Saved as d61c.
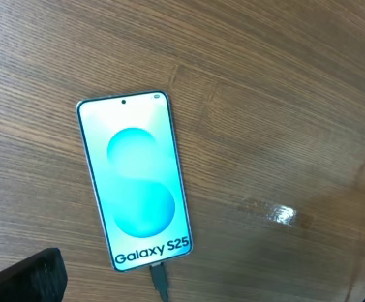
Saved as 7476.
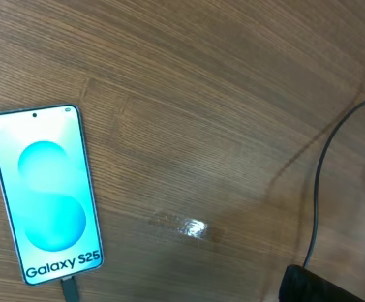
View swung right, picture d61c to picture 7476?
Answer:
yes
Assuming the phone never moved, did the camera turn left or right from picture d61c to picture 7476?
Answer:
right
